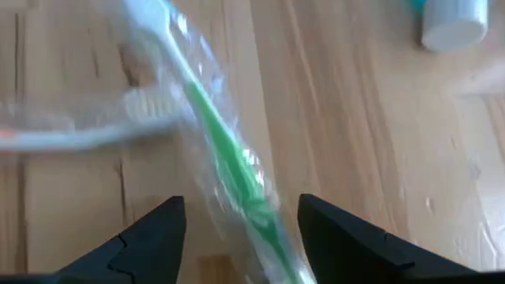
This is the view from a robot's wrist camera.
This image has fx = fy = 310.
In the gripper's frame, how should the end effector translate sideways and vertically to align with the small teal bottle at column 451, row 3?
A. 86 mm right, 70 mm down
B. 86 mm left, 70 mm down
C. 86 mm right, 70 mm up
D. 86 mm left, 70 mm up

C.

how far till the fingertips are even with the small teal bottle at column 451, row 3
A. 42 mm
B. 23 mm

A.

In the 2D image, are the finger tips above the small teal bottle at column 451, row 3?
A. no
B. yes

A.

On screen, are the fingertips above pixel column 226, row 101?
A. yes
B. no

B.

